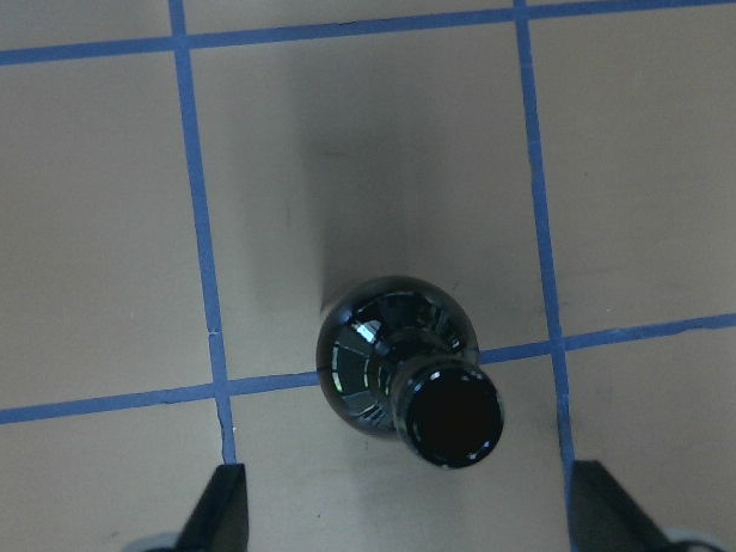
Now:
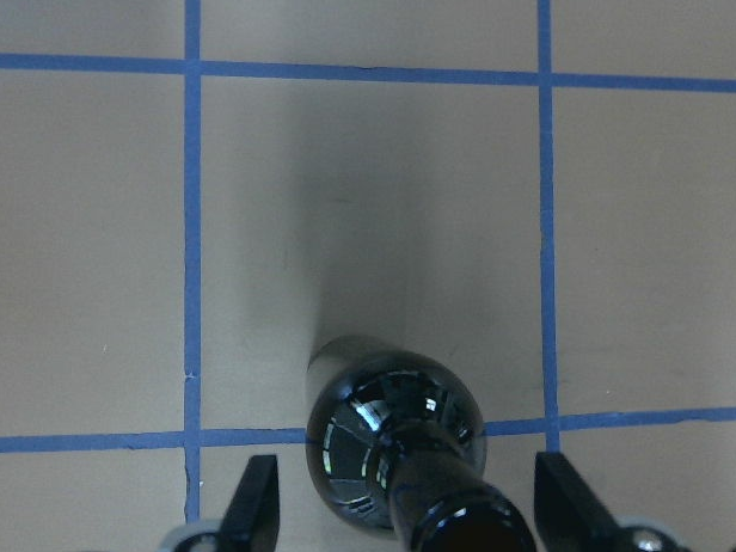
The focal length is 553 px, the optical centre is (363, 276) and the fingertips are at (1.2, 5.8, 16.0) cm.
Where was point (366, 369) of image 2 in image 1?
[364, 294]
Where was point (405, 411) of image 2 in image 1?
[399, 321]
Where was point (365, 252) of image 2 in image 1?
[362, 201]
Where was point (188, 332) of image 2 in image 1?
[206, 293]
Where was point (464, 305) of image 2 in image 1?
[461, 241]
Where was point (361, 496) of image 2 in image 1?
[370, 404]
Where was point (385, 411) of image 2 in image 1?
[380, 324]
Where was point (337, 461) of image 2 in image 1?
[345, 379]
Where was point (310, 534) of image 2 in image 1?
[339, 466]
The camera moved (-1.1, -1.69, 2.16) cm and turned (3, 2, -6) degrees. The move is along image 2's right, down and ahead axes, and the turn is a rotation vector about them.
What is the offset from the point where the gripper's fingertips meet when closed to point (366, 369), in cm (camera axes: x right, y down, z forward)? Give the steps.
Same point in image 1: (364, 294)
Lens distortion: small
Without the rotation = (364, 294) rotated by (-3, -2, 6) degrees = (341, 322)
Disparity in y = 322 − 369 = -47 px
Pixels from centre = 322 − 276 = 46 px
Depth = (focal length × move down − pixels from centre × move ahead) ÷ disparity = (553 × (-1.69) − 46 × 2.16) ÷ (-47) = (-934.57 − 99.36) ÷ (-47) = -1033.93 ÷ (-47) = 22.0 cm
Right of the camera = (x − centre x) × depth ÷ focal length = (366 − 363) × 22.0 ÷ 553 = 0.1 cm
Down from the camera = (y − centre y) × depth ÷ focal length = (369 − 276) × 22.0 ÷ 553 = 3.7 cm
Offset = (right, down, depth) − fingertips = (0.1, 3.7, 22.0) − (1.2, 5.8, 16.0) = (-1.1, -2.1, 6.0) cm
Between the fingers? no
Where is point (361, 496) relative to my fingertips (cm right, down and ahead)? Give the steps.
Same point in image 1: (370, 404)
Lens distortion: small
Without the rotation = (370, 404) rotated by (-3, -2, 6) degrees = (336, 434)
Disparity in y = 434 − 496 = -62 px
Pixels from centre = 434 − 276 = 158 px
Depth = (focal length × move down − pixels from centre × move ahead) ÷ disparity = (553 × (-1.69) − 158 × 2.16) ÷ (-62) = (-934.57 − 341.28) ÷ (-62) = -1275.85 ÷ (-62) = 20.6 cm
Right of the camera = (x − centre x) × depth ÷ focal length = (361 − 363) × 20.6 ÷ 553 = -0.1 cm
Down from the camera = (y − centre y) × depth ÷ focal length = (496 − 276) × 20.6 ÷ 553 = 8.2 cm
Offset = (right, down, depth) − fingertips = (-0.1, 8.2, 20.6) − (1.2, 5.8, 16.0) = (-1.3, 2.4, 4.6) cm
Between the fingers? no
